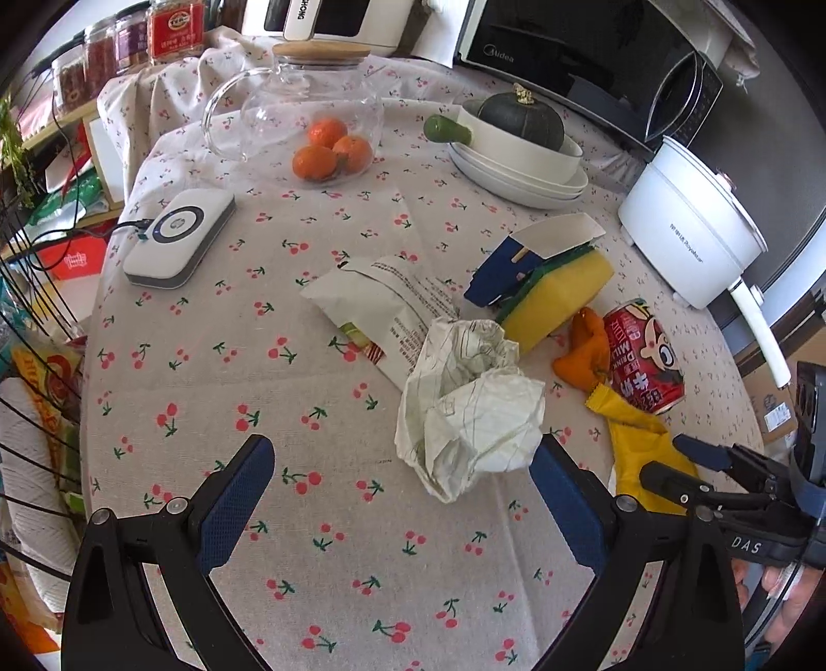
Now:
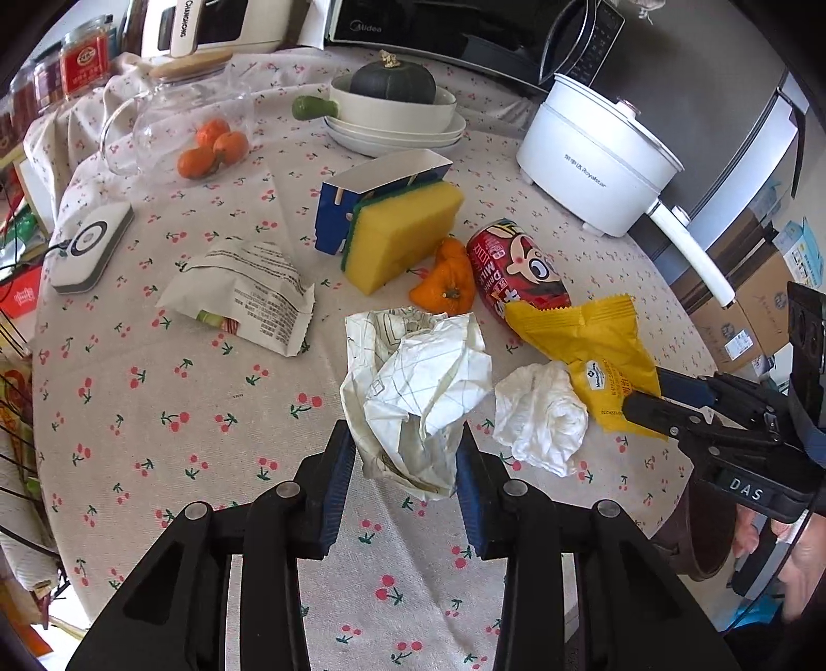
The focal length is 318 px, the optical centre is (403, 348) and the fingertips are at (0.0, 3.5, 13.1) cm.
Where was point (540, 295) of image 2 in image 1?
[665, 382]
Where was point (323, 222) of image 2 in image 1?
[485, 273]
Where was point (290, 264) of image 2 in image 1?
[457, 313]
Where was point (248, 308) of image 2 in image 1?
[402, 345]
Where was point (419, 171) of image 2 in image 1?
[585, 240]
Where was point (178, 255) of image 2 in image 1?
[299, 270]
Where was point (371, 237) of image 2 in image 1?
[549, 305]
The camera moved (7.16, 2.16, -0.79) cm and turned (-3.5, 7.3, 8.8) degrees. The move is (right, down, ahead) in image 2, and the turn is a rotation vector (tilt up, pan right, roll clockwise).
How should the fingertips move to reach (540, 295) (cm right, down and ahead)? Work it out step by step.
Same point in image 1: (665, 382)
Lens distortion: too large to triangulate
Depth ≈ 20.0 cm
Right of the camera ≈ 9.3 cm
Down from the camera ≈ -3.6 cm
From the fingertips = (right, down, depth) - fingertips = (9.3, -3.6, 20.0) - (0.0, 3.5, 13.1) = (9.3, -7.1, 6.9) cm
Between the fingers? no
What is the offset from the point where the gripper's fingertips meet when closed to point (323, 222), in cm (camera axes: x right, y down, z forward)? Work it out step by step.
Same point in image 1: (485, 273)
Lens distortion: too large to triangulate
Depth ≈ 19.2 cm
Right of the camera ≈ -5.3 cm
Down from the camera ≈ -8.3 cm
From the fingertips = (right, down, depth) - fingertips = (-5.3, -8.3, 19.2) - (0.0, 3.5, 13.1) = (-5.3, -11.8, 6.1) cm
Between the fingers? no
